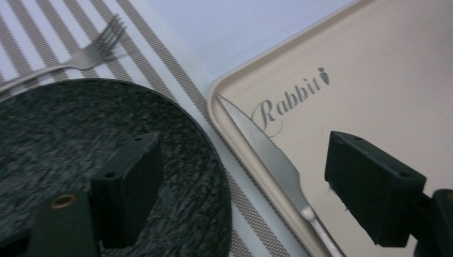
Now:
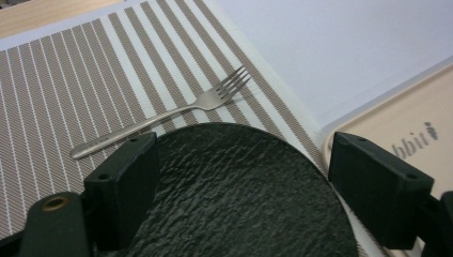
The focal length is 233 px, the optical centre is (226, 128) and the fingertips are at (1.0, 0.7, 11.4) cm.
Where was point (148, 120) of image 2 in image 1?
[8, 83]
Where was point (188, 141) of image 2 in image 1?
[47, 102]
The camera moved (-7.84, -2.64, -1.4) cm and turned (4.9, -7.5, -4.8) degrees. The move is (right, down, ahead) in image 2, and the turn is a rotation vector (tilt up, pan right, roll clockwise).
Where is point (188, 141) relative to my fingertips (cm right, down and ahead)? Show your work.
Same point in image 1: (47, 102)
Lens distortion: small
With the camera's turn undone = (47, 102) rotated by (-4.9, 7.5, 4.8) degrees = (94, 111)
Disparity in x = 94 - 188 = -94 px
Pixels from centre = 94 - 226 = -132 px
Depth = (focal length × move right - pixels from centre × move ahead) / disparity = (233 × (-7.84) - (-132) × (-1.4)) / (-94) = (-1826.72 - 184.8) / (-94) = -2011.52 / (-94) = 21.4 cm
Right of the camera = (x - centre x) × depth / focal length = (188 - 226) × 21.4 / 233 = -3.5 cm
Down from the camera = (y - centre y) × depth / focal length = (141 - 128) × 21.4 / 233 = 1.2 cm
From the fingertips = (right, down, depth) - fingertips = (-3.5, 1.2, 21.4) - (1.0, 0.7, 11.4) = (-4.5, 0.5, 10.0) cm
Would the fingertips close on that exact spot? no
